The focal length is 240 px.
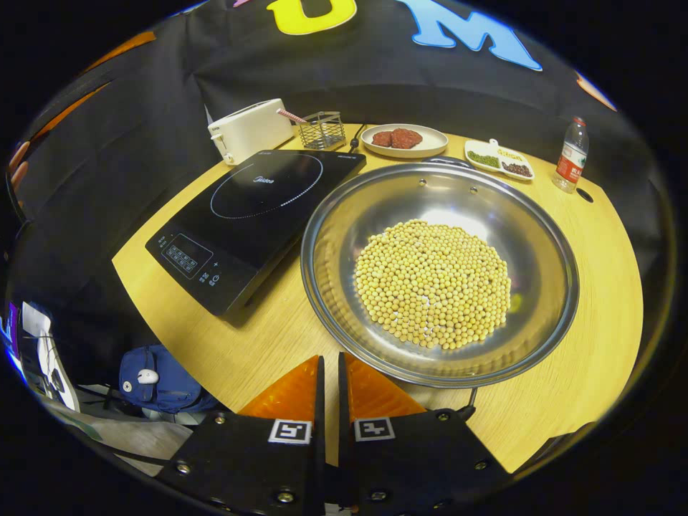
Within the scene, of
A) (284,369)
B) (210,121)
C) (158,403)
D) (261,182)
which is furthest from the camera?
(210,121)

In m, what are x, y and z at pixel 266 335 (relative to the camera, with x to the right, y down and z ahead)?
(-0.083, 0.095, 0.227)

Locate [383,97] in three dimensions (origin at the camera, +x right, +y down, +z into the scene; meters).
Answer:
(0.124, -0.523, 0.509)

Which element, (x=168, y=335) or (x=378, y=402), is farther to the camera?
(x=168, y=335)

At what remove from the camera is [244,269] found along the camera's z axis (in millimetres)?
232

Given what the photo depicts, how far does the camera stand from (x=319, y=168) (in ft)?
1.143

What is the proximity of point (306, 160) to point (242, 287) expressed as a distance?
28.4 centimetres

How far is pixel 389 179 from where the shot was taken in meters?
0.273

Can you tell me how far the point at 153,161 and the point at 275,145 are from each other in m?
0.675

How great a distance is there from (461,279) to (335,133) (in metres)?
0.511

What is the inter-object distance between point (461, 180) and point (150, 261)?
55.0cm

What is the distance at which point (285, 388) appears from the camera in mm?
91

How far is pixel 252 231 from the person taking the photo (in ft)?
0.881

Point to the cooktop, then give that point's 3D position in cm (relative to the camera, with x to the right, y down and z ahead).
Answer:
(256, 215), at (-11.5, -6.6, 28.9)

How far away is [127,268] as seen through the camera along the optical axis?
13.31 inches

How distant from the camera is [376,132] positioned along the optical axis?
0.509 m

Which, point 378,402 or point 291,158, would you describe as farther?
point 291,158

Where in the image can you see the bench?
(590, 287)

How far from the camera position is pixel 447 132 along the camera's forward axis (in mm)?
519
